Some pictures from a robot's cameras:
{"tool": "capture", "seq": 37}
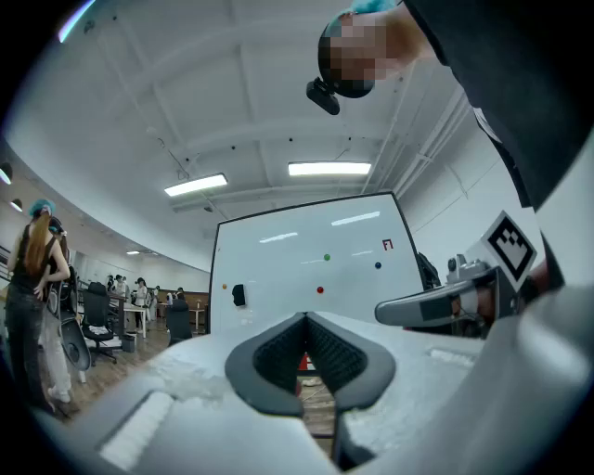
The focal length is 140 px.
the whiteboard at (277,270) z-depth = 0.7 m
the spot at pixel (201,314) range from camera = 4.3 m
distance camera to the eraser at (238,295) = 0.7 m
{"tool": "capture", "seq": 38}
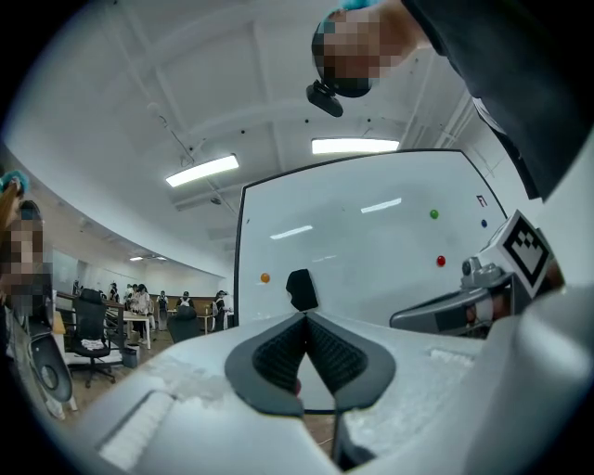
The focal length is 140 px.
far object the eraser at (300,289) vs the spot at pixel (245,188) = the spot at pixel (245,188)
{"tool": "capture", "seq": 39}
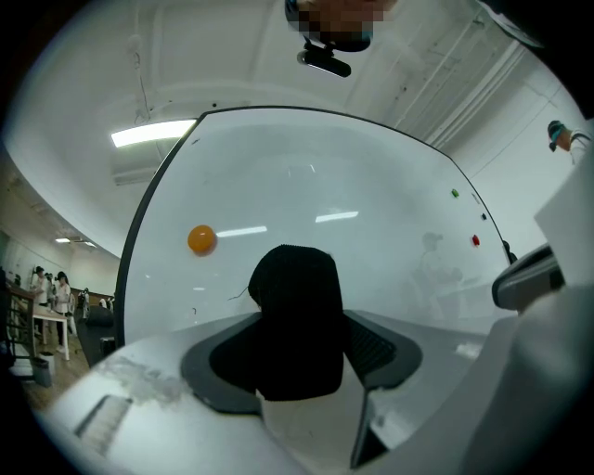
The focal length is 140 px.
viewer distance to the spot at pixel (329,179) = 0.2 m
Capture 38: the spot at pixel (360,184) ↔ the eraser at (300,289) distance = 0.4 m
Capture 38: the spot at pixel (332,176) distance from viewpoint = 0.5 m
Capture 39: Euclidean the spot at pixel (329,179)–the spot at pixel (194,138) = 0.3 m
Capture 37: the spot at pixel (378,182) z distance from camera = 2.8 m
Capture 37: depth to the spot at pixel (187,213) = 3.2 m
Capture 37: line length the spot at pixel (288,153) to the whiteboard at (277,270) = 2.4 m
